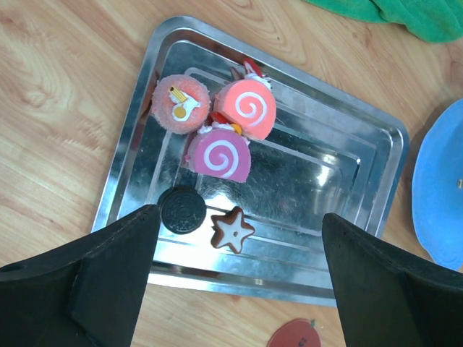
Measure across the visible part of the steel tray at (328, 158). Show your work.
Real span ≈ 25.9 cm
Edge pixels: (217, 292), (287, 65)
Apparent span = √((287 - 217)² + (292 - 65)²) = 238 px
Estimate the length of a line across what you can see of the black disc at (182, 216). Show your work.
Real span ≈ 4.6 cm
Edge pixels: (182, 188), (182, 233)
Apparent span = 233 - 188 = 45 px
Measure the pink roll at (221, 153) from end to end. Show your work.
Real span ≈ 6.0 cm
Edge pixels: (189, 146), (251, 160)
Apparent span = √((251 - 189)² + (160 - 146)²) = 64 px
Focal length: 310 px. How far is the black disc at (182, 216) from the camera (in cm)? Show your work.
Depth = focal length · real span / apparent span = 310 · 4.6 / 45 = 31.7 cm
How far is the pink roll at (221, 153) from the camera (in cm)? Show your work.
Depth = focal length · real span / apparent span = 310 · 6.0 / 64 = 29.1 cm
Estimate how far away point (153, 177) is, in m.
0.310
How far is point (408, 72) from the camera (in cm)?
41.5
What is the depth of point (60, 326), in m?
0.070
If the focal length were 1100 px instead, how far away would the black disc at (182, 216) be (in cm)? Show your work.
Depth = focal length · real span / apparent span = 1100 · 4.6 / 45 = 112.4 cm
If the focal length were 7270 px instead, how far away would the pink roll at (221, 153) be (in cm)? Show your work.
Depth = focal length · real span / apparent span = 7270 · 6.0 / 64 = 681.6 cm
